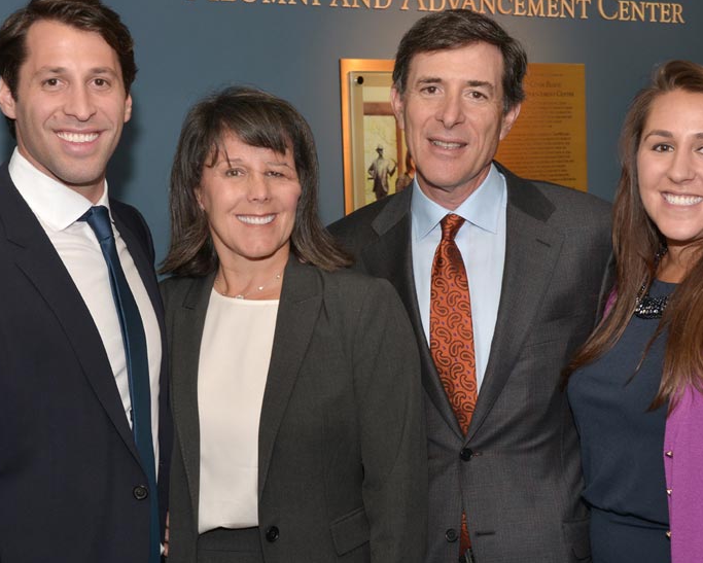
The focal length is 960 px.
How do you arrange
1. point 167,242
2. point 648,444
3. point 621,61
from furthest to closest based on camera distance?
point 621,61
point 167,242
point 648,444

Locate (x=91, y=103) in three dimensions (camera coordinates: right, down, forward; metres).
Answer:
(-0.55, -0.38, 2.05)

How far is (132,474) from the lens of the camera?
1.94 metres

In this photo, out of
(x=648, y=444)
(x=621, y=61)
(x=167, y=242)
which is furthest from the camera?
(x=621, y=61)

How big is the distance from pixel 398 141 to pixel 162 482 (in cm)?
170

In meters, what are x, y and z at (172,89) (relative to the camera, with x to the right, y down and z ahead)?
(-0.58, -0.62, 3.11)

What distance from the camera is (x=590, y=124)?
372cm

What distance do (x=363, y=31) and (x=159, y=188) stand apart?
2.98 ft

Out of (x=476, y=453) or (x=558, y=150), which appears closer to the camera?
(x=476, y=453)

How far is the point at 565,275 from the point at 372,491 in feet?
2.32

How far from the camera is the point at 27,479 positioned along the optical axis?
6.05 ft

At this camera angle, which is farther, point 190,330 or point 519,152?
point 519,152

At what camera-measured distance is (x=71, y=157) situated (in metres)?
2.02

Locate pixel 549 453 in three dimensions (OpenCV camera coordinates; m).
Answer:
(0.46, 0.40, 2.24)

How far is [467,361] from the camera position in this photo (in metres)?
2.26

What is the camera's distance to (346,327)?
2087 millimetres

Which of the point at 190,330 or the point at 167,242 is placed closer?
the point at 190,330

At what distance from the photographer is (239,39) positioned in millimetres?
3179

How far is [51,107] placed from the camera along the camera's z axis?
2023 millimetres

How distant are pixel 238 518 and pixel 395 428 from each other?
38cm

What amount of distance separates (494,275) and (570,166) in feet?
4.88

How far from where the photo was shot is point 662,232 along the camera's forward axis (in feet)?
7.02

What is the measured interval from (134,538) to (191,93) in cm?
165
